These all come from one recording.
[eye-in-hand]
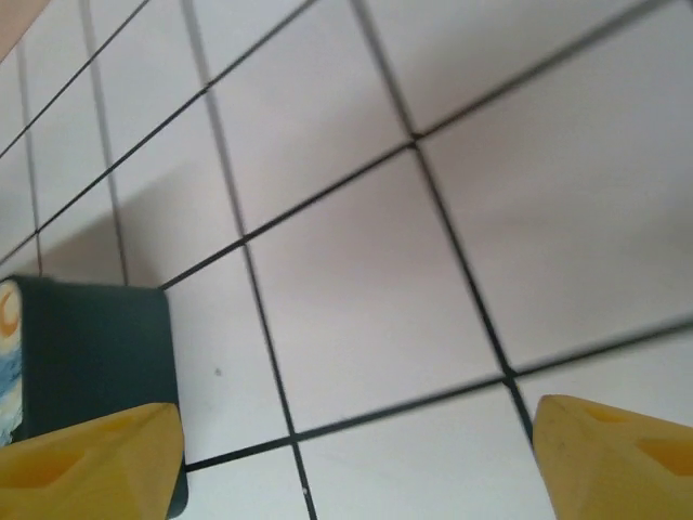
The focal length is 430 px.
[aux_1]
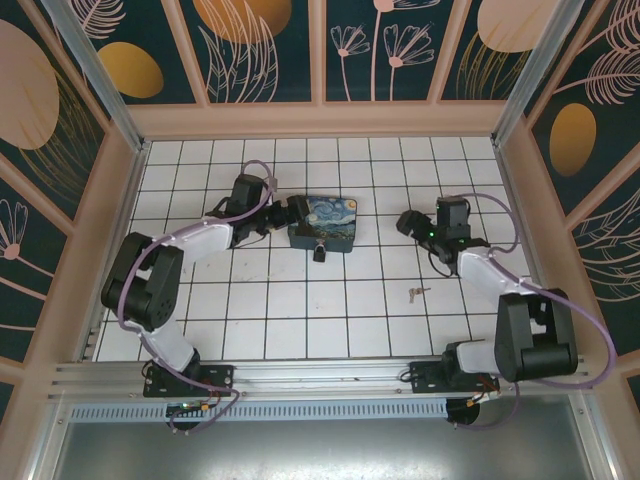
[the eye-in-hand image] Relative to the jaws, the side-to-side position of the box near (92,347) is 121 millimetres to the left.
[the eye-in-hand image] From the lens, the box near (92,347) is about 199 millimetres away.
